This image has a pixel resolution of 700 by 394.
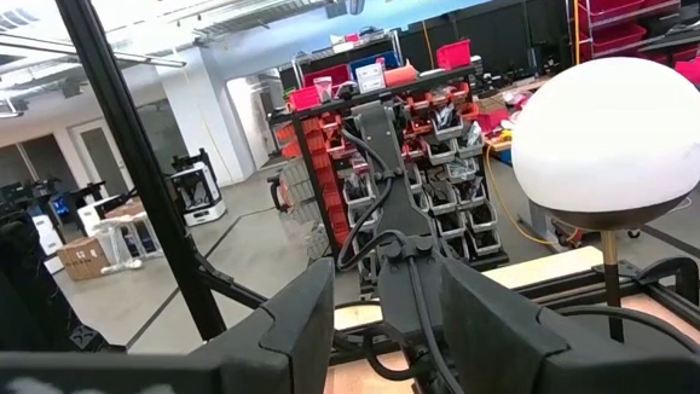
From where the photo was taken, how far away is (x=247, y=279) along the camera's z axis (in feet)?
10.456

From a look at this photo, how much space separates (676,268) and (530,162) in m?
0.397

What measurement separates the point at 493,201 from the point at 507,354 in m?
3.342

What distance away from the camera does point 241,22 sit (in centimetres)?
523.8

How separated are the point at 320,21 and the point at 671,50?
12.696 feet

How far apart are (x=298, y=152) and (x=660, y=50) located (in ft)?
10.935

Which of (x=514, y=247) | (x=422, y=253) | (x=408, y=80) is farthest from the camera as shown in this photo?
(x=514, y=247)

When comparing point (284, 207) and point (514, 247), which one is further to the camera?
point (284, 207)

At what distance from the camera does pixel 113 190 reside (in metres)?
5.186

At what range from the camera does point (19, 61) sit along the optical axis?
172.63 inches

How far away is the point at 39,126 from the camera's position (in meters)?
4.975

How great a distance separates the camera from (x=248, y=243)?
4074 mm

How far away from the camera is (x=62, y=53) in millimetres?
4385

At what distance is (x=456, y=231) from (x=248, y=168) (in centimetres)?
404.8

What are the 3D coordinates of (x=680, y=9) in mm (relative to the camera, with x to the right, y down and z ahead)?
(2991, -1704, 3587)

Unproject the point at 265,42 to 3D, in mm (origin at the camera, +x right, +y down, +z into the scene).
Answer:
(-1164, -2112, 5392)

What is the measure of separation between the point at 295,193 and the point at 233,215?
105.12 inches

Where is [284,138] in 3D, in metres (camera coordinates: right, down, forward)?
(-0.453, -0.404, 2.716)

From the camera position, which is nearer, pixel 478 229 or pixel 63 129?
pixel 478 229

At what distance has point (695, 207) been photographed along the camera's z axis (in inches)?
98.98

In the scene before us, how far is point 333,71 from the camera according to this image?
3.105 metres

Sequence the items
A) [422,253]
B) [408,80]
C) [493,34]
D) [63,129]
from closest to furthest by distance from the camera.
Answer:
[422,253]
[408,80]
[493,34]
[63,129]

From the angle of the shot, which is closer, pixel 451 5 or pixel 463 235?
pixel 463 235
